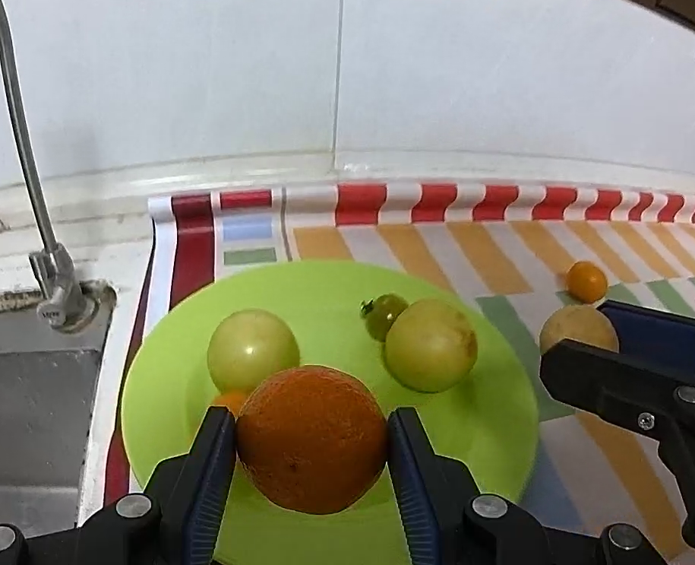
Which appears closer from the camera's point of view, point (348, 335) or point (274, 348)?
point (274, 348)

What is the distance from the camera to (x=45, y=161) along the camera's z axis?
318mm

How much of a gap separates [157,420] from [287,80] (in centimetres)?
26.3

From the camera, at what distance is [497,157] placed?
0.42m

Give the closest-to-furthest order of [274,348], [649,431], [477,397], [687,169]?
1. [649,431]
2. [274,348]
3. [477,397]
4. [687,169]

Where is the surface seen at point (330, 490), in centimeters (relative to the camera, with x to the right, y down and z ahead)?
(-0.3, 5.0, 10.4)

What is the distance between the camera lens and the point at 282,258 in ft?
1.17

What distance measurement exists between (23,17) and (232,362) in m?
0.30

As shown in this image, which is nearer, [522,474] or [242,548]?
[242,548]

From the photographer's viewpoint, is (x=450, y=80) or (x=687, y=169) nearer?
(x=450, y=80)

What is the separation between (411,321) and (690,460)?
172 mm

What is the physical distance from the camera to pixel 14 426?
227 mm

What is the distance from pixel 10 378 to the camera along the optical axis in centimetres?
25.6

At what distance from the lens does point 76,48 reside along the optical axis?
274 mm

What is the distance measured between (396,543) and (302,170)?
11.73 inches

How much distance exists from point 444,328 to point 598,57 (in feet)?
1.14

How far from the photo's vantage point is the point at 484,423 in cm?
22.9

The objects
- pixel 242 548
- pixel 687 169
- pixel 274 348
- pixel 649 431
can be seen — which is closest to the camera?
pixel 649 431

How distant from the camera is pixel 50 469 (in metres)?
0.21

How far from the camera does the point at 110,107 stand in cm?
31.0

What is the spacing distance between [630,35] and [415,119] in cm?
25.9

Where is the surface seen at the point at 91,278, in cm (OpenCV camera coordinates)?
(-19.7, -0.4, 32.2)

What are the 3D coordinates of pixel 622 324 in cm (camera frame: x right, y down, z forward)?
(9.2, 1.3, 13.5)
